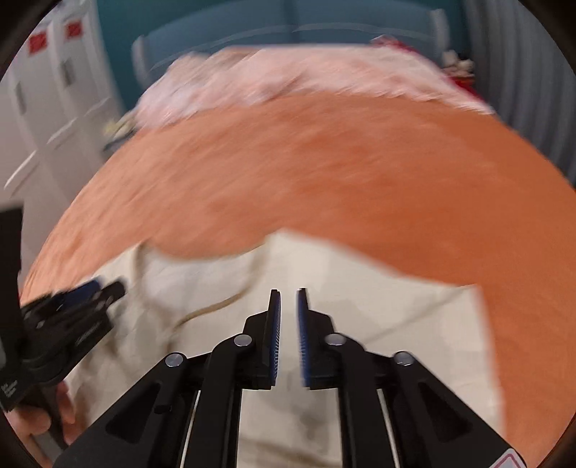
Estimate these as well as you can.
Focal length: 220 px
What's the camera depth reading for pixel (313, 297)?

About 0.160 metres.

What's the distance to pixel (124, 150) from the camera position?

About 0.647 metres.

How far apart are pixel (313, 297) and pixel (183, 183) in real space, point to point?

About 0.324 metres.

Along the viewing direction, how far away is pixel (189, 152)?

About 0.458 metres.

